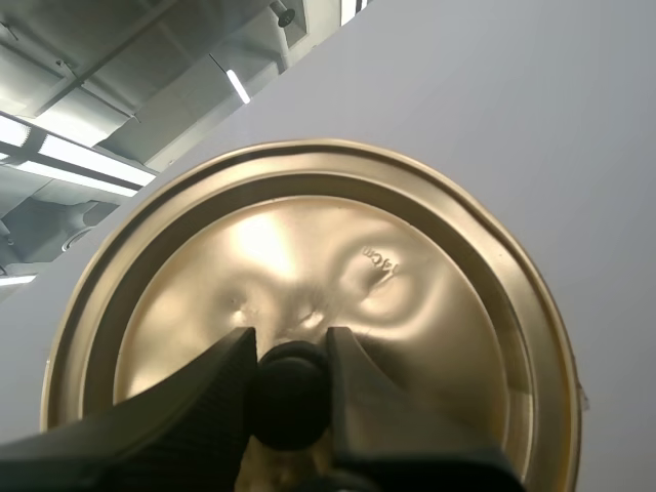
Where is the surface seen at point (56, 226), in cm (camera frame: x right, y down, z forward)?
(-109.9, -5.7, 157.6)

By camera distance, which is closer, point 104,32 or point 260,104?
point 260,104

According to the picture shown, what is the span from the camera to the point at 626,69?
0.325 metres

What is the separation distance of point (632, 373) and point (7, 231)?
1991mm

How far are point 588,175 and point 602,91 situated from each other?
0.069m

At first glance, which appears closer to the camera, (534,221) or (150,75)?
(534,221)

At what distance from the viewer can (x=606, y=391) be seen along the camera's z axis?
1.083 ft

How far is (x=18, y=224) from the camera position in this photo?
5.158 feet

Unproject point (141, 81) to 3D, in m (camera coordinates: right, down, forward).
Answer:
(-0.745, -0.620, 1.546)

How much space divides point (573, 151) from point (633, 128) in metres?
0.054

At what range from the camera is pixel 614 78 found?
1.069 feet

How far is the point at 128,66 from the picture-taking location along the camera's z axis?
4.835 ft

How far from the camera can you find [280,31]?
1597 mm

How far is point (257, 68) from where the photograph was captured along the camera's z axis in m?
1.620

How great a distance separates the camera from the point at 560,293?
0.332 meters

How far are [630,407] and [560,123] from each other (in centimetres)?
24.3
